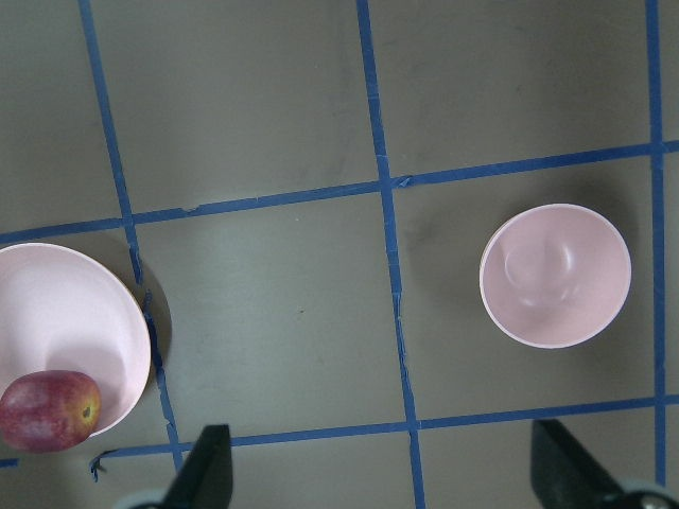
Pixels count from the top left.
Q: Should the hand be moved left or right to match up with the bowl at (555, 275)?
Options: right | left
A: right
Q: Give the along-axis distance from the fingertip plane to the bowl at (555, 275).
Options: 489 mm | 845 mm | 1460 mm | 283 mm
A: 283 mm
